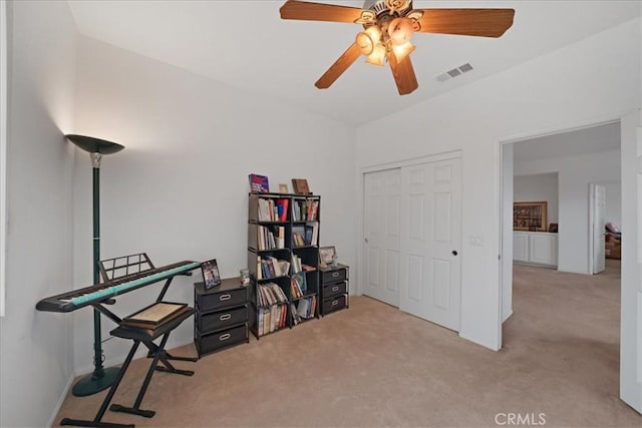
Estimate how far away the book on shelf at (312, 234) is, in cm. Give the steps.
Endpoints: (312, 221), (312, 245)
True size ≈ 30.5 cm
Apparent size = 245 - 221 = 24 px
Focal length ≈ 250 px
Distance from the camera = focal length · true size / apparent size = 250 · 30.5 / 24 = 317.7 cm
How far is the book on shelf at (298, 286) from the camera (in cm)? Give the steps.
Endpoints: (298, 272), (300, 297)
True size ≈ 30.6 cm
Apparent size = √((300 - 298)² + (297 - 272)²) = 25 px
Distance from the camera = focal length · true size / apparent size = 250 · 30.6 / 25 = 306.0 cm
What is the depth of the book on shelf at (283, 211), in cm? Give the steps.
Endpoints: (283, 198), (283, 221)
True size ≈ 27.2 cm
Apparent size = 221 - 198 = 23 px
Distance from the camera = focal length · true size / apparent size = 250 · 27.2 / 23 = 295.7 cm
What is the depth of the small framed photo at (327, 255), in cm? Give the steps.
Endpoints: (325, 246), (325, 268)
True size ≈ 30.3 cm
Apparent size = 268 - 246 = 22 px
Distance from the camera = focal length · true size / apparent size = 250 · 30.3 / 22 = 344.3 cm
